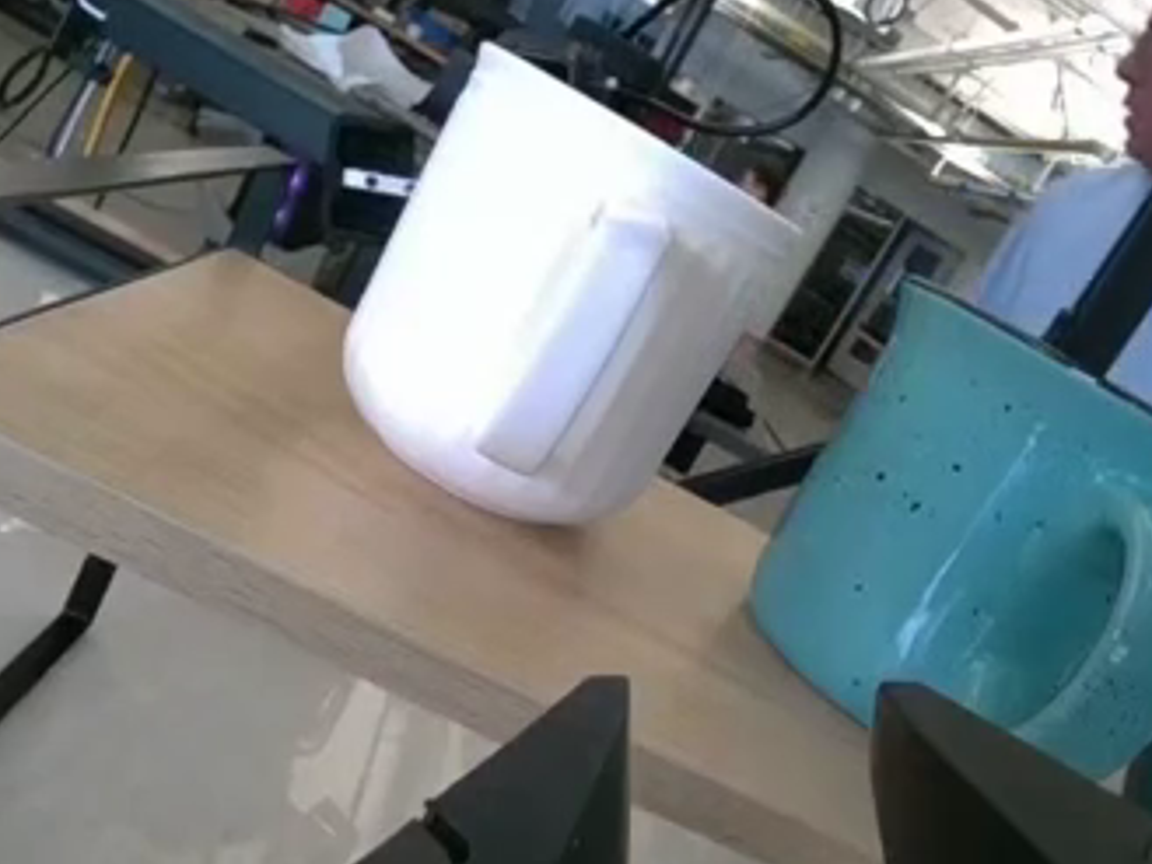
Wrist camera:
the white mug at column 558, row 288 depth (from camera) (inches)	9.1
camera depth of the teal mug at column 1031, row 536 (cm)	24.9
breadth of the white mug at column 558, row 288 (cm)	8.1
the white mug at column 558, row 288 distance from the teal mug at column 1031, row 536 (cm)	11.6
